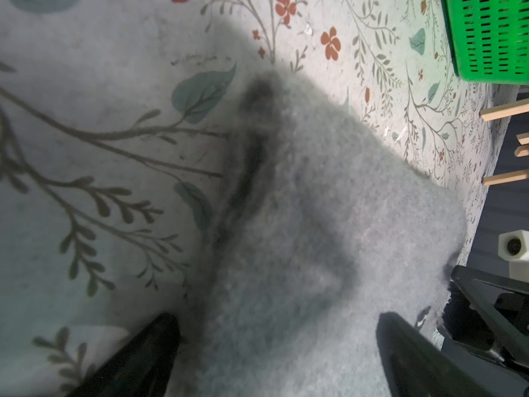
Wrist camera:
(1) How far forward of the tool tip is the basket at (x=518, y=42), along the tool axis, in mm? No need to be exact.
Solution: 166 mm.
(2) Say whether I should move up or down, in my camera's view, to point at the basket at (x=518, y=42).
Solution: Up.
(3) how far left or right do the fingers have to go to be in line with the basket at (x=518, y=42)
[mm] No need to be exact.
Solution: Right by 211 mm.
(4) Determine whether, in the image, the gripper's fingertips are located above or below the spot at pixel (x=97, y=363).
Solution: Above.
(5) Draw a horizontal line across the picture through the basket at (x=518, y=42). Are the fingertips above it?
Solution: No.
